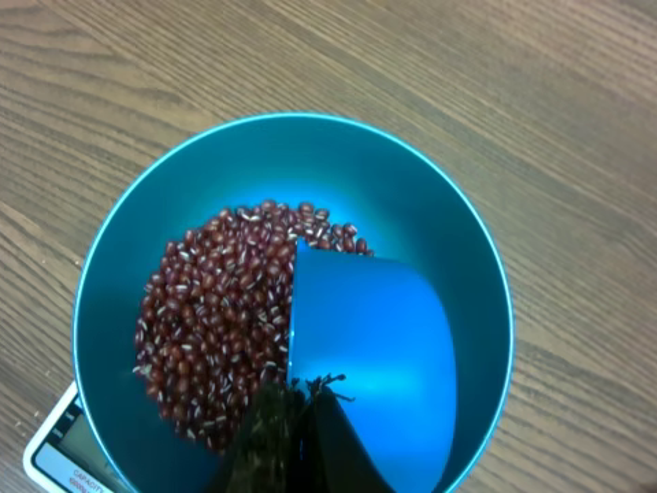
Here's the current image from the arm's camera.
Distance, the surface at (522,380) to the surface at (232,329) (cm)? A rough figure will do. Just the number.
18
camera to the surface at (639,352) distance pls
[cm] A rough figure will do. Just the number.
29
Compute the depth of the surface at (597,244) in camera coordinates. [cm] A rough figure will do. Just the number.
30
Given the surface at (382,37) and the surface at (73,169), return the one closer to the camera.
surface at (73,169)
I want to know how far the surface at (15,469) is from the camera. [cm] A rough figure will do. Just the number.
23
Verify: the surface at (232,329) has smaller depth from the camera than the surface at (522,380). True or false?
True.
